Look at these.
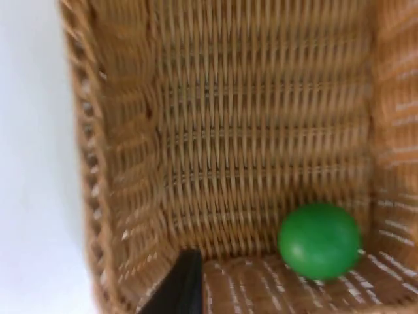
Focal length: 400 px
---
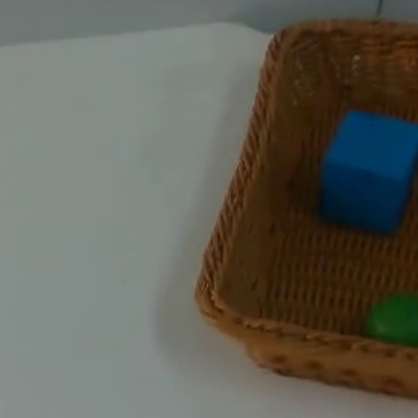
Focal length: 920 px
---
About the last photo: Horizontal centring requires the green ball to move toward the left.
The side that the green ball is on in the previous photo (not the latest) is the right.
